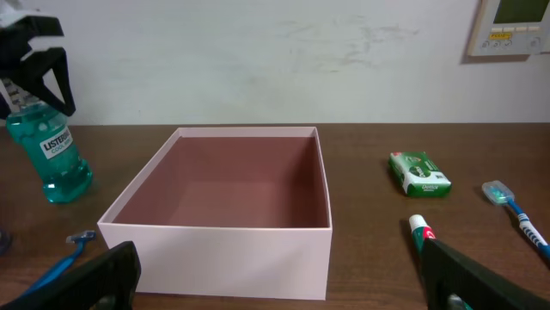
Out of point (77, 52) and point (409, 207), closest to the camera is point (409, 207).
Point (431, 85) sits 58.0 cm from the camera.
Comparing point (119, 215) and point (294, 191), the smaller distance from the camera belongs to point (119, 215).
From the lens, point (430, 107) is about 60.1 cm away.
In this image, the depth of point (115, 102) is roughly 63.6 cm.
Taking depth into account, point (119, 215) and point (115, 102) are 47.6 cm apart.
